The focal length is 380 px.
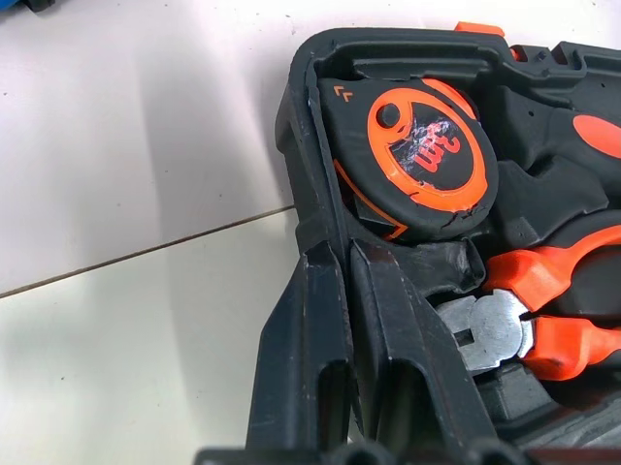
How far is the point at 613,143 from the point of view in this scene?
14.6cm

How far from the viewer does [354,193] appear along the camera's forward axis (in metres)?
0.105

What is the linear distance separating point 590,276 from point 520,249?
3.0 cm

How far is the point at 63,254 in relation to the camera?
0.122 metres

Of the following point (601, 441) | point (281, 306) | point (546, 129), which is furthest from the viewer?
point (546, 129)

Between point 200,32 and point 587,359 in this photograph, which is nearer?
point 587,359

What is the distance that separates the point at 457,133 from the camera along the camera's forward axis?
0.392 feet

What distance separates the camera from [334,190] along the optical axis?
10.0 cm

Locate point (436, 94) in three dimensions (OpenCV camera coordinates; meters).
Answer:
(0.042, -0.047, 0.127)

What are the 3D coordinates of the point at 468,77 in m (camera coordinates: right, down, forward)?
(0.060, -0.059, 0.144)

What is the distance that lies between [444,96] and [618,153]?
0.076m

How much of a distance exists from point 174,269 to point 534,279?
11.4 centimetres

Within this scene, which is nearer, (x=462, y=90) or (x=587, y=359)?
(x=587, y=359)

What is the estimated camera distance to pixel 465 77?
14.3cm

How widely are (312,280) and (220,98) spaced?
0.347 feet

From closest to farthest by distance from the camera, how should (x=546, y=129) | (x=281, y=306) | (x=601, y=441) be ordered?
(x=281, y=306) < (x=601, y=441) < (x=546, y=129)

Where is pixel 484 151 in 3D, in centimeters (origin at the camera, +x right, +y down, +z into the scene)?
(5.6, -2.7, 12.3)

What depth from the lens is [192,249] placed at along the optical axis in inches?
5.27

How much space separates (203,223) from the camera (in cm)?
13.5

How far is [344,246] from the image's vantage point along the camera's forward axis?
94 mm

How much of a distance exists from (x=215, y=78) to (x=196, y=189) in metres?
0.049

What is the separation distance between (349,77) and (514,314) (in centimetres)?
9.1
